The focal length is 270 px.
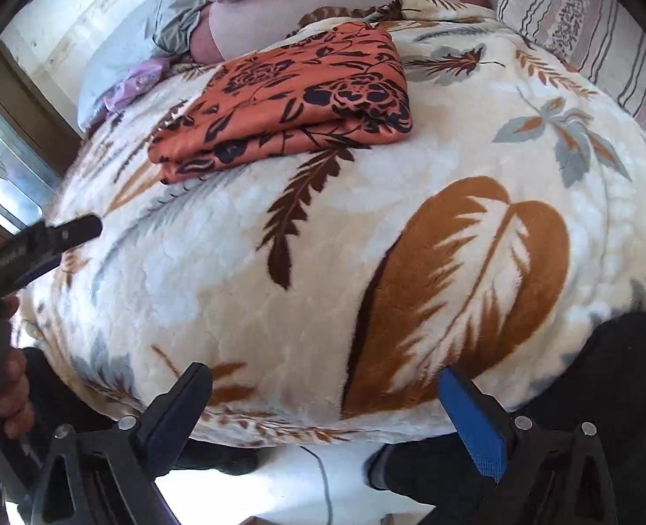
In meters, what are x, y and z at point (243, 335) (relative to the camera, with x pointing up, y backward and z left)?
(-0.037, -0.133, 0.041)

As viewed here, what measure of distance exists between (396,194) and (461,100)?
0.14 metres

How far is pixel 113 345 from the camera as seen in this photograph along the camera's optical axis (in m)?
0.16

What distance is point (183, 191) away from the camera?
20.9 centimetres

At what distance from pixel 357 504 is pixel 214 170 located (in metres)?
0.65

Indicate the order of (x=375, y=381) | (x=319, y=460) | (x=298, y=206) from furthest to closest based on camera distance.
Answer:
(x=319, y=460), (x=298, y=206), (x=375, y=381)

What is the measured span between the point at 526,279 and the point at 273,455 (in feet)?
2.04

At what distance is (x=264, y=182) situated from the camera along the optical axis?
0.18 m

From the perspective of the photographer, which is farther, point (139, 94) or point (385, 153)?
point (139, 94)

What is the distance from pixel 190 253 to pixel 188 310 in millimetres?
41

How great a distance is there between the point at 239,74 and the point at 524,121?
284mm

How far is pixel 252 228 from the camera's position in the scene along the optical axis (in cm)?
16.2

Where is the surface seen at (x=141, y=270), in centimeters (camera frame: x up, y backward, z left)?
(-0.4, -17.8, 14.1)

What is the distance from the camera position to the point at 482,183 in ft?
0.45

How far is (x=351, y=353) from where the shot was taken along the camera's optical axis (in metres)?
0.12

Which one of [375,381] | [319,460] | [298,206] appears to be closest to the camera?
[375,381]

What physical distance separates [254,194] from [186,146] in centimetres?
8.7

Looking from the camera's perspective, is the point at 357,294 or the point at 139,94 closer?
the point at 357,294

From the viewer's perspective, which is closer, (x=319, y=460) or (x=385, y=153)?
(x=385, y=153)

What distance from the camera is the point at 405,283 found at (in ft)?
0.41

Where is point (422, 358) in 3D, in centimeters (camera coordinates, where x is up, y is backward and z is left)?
(-4.4, -11.5, -4.6)

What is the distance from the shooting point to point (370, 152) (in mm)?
169

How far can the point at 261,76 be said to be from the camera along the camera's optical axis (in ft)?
0.71
